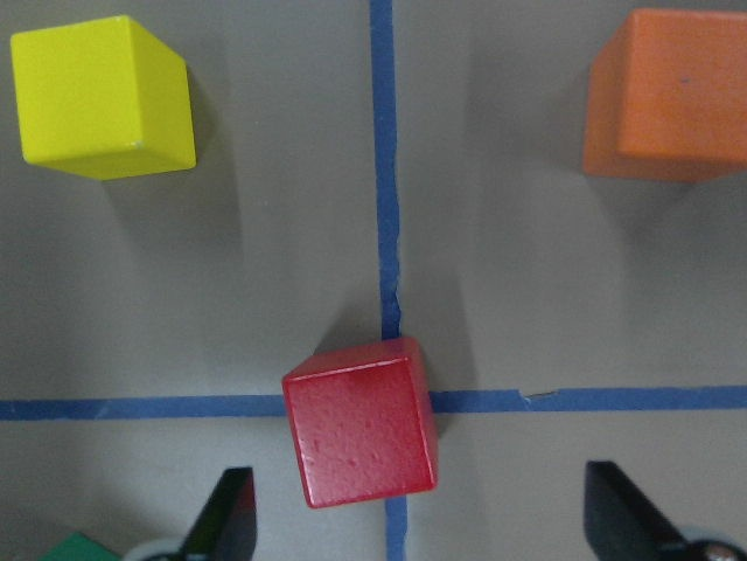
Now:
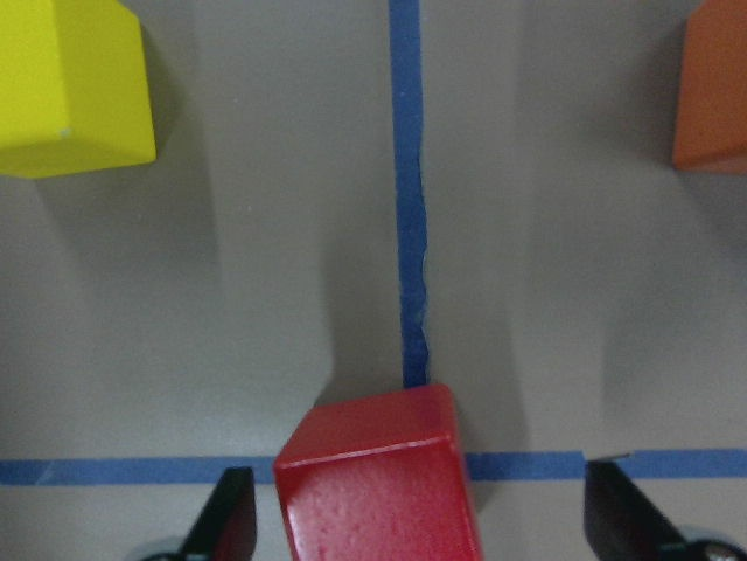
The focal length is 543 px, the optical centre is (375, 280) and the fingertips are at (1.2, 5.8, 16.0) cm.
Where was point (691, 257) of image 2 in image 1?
[598, 241]
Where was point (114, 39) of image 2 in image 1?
[170, 77]
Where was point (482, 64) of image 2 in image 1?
[441, 96]
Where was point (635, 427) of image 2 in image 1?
[559, 371]
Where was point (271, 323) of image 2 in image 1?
[281, 290]
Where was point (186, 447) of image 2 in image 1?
[214, 388]
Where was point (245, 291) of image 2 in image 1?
[262, 266]
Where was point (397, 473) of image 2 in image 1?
[369, 384]
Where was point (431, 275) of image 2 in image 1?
[402, 253]
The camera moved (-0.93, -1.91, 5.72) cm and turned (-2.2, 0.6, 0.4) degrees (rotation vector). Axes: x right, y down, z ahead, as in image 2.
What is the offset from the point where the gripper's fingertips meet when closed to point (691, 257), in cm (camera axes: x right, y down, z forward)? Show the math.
Same point in image 1: (598, 241)
Lens distortion: small
With the camera's turn undone = (598, 241) rotated by (2.2, -0.6, -0.4) degrees = (592, 219)
Disparity in x = 592 - 691 = -99 px
Pixels from centre = 592 - 375 = 217 px
Depth = (focal length · move right - pixels from centre · move ahead) / disparity = (543 · (-0.93) - 217 · 5.72) / (-99) = (-504.99 - 1241.24) / (-99) = -1746.23 / (-99) = 17.6 cm
Right of the camera = (x - centre x) · depth / focal length = (691 - 375) · 17.6 / 543 = 10.2 cm
Down from the camera = (y - centre y) · depth / focal length = (257 - 280) · 17.6 / 543 = -0.7 cm
From the fingertips = (right, down, depth) - fingertips = (10.2, -0.7, 17.6) - (1.2, 5.8, 16.0) = (9.0, -6.5, 1.6) cm
Between the fingers? no
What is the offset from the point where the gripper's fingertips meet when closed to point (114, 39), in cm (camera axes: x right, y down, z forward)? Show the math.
Same point in image 1: (170, 77)
Lens distortion: small
With the camera's turn undone = (170, 77) rotated by (2.2, -0.6, -0.4) degrees = (159, 53)
Disparity in x = 159 - 114 = 45 px
Pixels from centre = 159 - 375 = -216 px
Depth = (focal length · move right - pixels from centre · move ahead) / disparity = (543 · (-0.93) - (-216) · 5.72) / 45 = (-504.99 - (-1235.52)) / 45 = 730.53 / 45 = 16.2 cm
Right of the camera = (x - centre x) · depth / focal length = (114 - 375) · 16.2 / 543 = -7.8 cm
Down from the camera = (y - centre y) · depth / focal length = (39 - 280) · 16.2 / 543 = -7.2 cm
From the fingertips = (right, down, depth) - fingertips = (-7.8, -7.2, 16.2) - (1.2, 5.8, 16.0) = (-9.0, -13.0, 0.2) cm
Between the fingers? no
